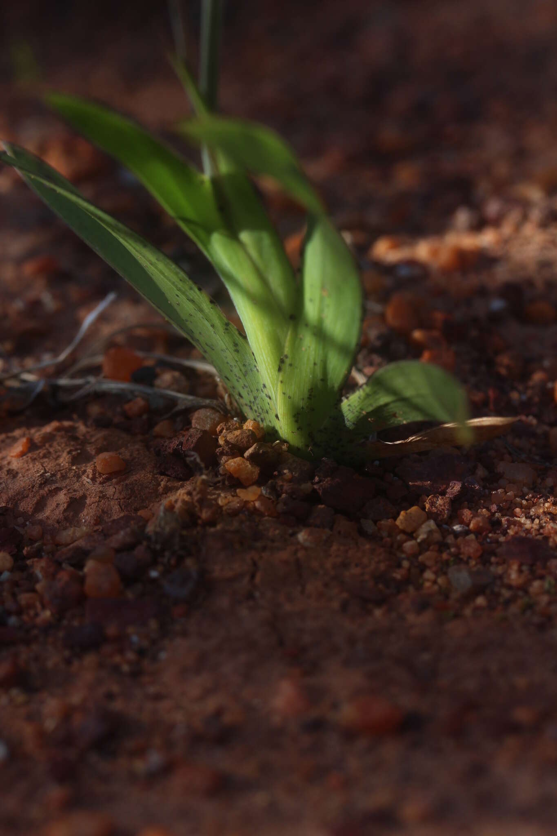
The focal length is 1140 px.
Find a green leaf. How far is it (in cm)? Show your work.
Pixel: (205, 224)
Edges: (59, 94), (287, 327)
Size in pixels = √((287 - 59)² + (327 - 94)²) = 326 px
Real size ≈ 5.8 cm
Distance from the camera = focal length × real size / size in pixels = 1140 × 5.8 / 326 = 20.3 cm
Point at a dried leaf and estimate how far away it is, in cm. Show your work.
Pixel: (441, 437)
Edges: (366, 452), (514, 422)
Size in pixels = √((514 - 366)² + (452 - 422)²) = 151 px
Real size ≈ 2.8 cm
Distance from the camera = focal length × real size / size in pixels = 1140 × 2.8 / 151 = 21.1 cm
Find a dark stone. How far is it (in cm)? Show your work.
Pixel: (436, 473)
Edges: (398, 475), (471, 472)
Size in pixels = √((471 - 398)² + (475 - 472)²) = 73 px
Real size ≈ 1.4 cm
Distance from the camera = focal length × real size / size in pixels = 1140 × 1.4 / 73 = 21.9 cm
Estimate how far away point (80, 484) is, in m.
0.221
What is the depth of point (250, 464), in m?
0.214
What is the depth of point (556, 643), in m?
0.189
